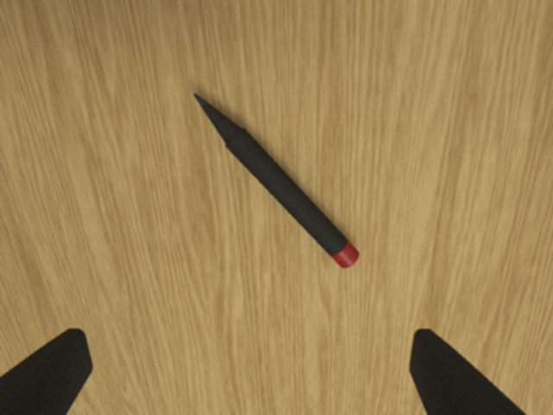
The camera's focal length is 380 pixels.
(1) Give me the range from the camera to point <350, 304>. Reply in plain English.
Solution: The distance from the camera to point <350, 304> is 25.4 centimeters.
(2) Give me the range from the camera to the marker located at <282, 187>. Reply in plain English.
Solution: The distance from the camera to the marker located at <282, 187> is 20.9 centimeters.
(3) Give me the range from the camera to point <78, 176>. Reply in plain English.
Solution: The distance from the camera to point <78, 176> is 23.3 centimeters.
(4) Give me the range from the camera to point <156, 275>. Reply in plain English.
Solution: The distance from the camera to point <156, 275> is 25.8 centimeters.
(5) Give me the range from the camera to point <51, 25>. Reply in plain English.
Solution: The distance from the camera to point <51, 25> is 19.9 centimeters.
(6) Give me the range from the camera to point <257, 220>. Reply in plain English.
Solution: The distance from the camera to point <257, 220> is 23.4 centimeters.
